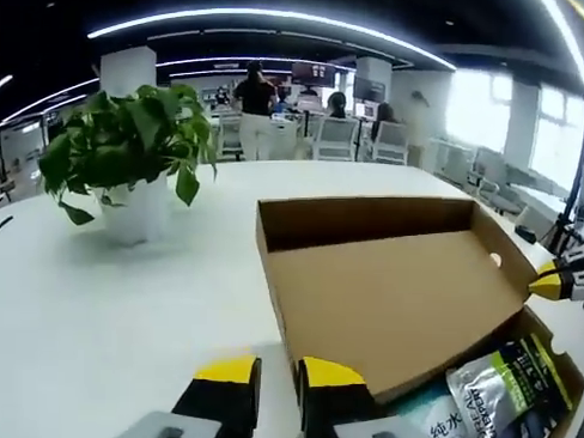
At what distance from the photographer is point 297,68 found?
276.6cm

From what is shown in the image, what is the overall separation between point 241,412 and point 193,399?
1.6cm

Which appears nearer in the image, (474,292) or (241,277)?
(474,292)

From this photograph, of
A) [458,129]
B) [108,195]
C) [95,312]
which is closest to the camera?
[95,312]

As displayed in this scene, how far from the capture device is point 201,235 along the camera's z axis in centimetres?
46.2

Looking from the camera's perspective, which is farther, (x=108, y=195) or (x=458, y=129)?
(x=458, y=129)

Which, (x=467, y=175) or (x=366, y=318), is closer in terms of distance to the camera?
(x=366, y=318)

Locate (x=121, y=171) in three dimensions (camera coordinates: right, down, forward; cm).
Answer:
(-25.1, -7.6, 30.8)

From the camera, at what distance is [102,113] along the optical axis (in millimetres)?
276

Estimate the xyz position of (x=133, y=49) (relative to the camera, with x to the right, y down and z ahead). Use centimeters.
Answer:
(-321.0, -366.7, 359.8)

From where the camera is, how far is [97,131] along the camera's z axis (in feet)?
0.934

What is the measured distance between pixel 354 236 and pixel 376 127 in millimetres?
3013

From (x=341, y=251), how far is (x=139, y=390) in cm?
25.1

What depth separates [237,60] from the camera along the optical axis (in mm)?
5173

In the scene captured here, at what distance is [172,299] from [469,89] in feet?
18.174

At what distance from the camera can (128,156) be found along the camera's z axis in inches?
11.92

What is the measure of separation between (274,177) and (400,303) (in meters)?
0.665

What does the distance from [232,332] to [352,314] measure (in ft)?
0.526

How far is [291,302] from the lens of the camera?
178 mm

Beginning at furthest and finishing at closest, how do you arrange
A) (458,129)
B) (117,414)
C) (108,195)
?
(458,129) > (108,195) > (117,414)

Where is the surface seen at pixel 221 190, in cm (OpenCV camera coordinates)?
(-19.3, -8.0, 68.0)

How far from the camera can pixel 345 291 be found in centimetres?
19.3

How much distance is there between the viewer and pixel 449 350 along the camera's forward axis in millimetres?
154
